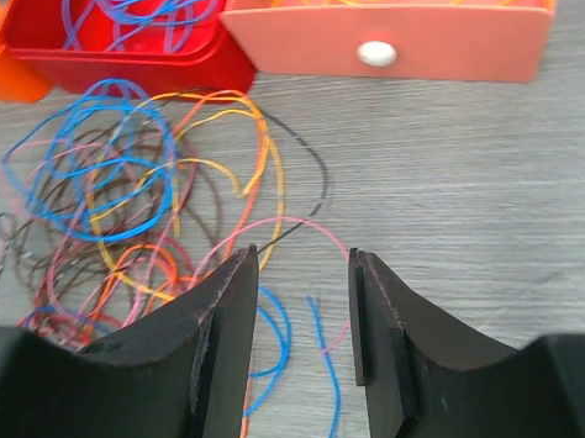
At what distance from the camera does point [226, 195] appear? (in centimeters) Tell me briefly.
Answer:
About 32.9 centimetres from the camera.
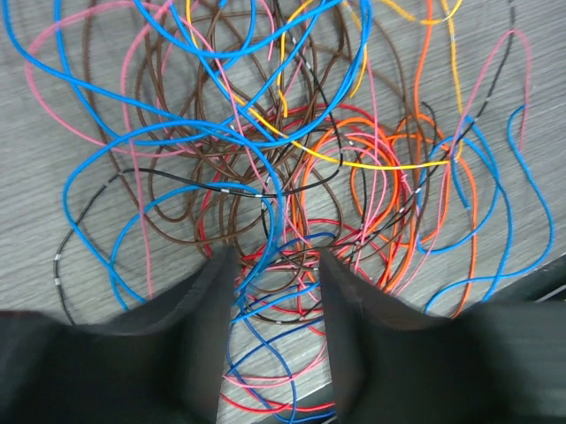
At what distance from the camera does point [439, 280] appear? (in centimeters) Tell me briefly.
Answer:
About 23.6 centimetres from the camera.
